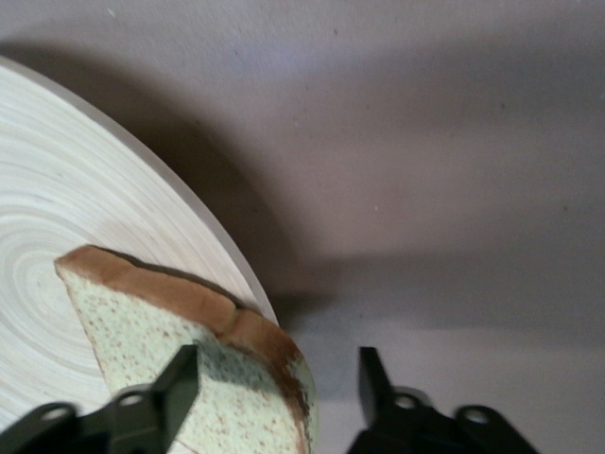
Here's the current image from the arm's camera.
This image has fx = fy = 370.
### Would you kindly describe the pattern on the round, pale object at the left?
It has fine, curved lines that form concentric rings.

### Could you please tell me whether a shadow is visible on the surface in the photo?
Yes, there is a shadow on the surface.

### i need the depth for the bread near (151,322)
Tell me briefly.
16.5 cm or so.

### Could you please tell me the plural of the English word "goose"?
Geese

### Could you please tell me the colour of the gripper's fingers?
Black

